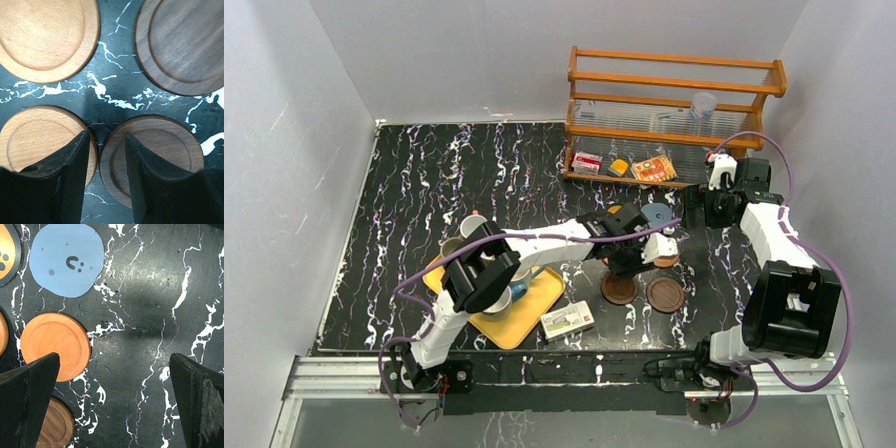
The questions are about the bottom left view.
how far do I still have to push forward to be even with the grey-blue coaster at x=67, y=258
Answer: 121 mm.
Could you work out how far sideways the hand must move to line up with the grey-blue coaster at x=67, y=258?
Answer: Left by 55 mm.
